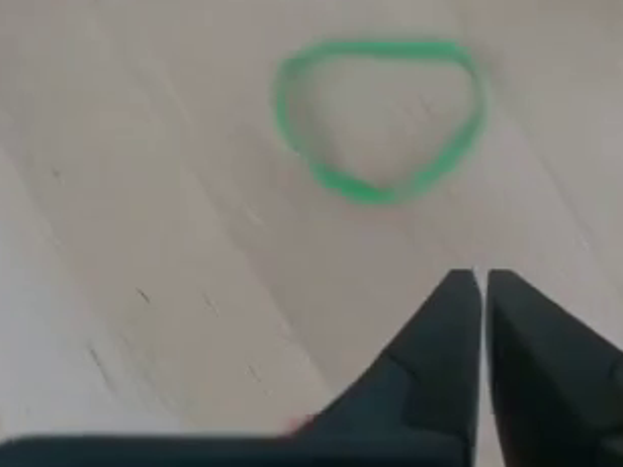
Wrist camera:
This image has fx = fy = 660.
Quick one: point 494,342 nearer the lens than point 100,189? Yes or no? yes
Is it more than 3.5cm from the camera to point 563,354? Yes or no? yes
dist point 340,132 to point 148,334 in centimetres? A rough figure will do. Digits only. 9
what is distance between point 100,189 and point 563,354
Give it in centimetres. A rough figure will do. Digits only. 17
